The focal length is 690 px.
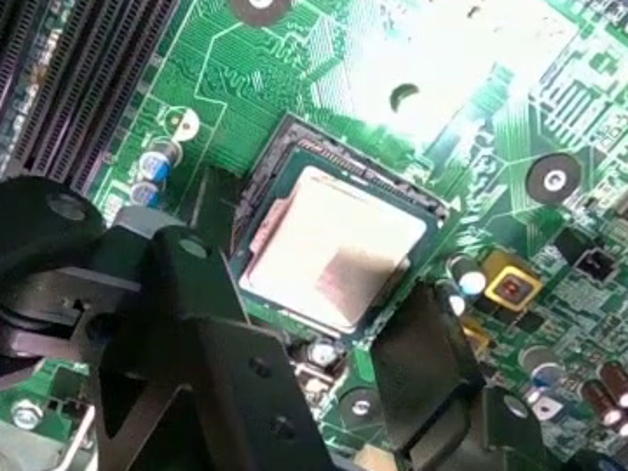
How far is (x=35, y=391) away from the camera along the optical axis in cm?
17.1

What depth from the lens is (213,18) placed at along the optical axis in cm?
13.5

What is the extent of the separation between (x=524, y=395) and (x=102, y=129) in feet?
0.423

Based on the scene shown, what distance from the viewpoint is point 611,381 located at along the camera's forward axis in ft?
0.600

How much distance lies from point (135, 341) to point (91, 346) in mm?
11

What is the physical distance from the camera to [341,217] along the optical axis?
5.94 inches

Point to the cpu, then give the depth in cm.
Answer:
(332,246), 15.4 cm

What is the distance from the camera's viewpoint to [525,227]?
0.164 metres

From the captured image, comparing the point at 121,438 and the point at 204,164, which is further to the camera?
the point at 204,164

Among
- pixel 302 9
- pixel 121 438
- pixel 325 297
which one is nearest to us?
pixel 121 438

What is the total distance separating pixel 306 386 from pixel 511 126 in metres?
0.078

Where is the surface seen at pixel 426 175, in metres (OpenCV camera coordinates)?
(0.024, -0.013, 0.155)

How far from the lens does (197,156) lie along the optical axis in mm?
147

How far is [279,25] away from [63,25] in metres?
0.041

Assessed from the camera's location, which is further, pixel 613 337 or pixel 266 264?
pixel 613 337

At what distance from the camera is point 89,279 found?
0.333ft

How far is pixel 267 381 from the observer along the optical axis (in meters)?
0.086

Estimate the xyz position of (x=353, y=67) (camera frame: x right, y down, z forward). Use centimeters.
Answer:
(0.8, -3.3, 14.2)
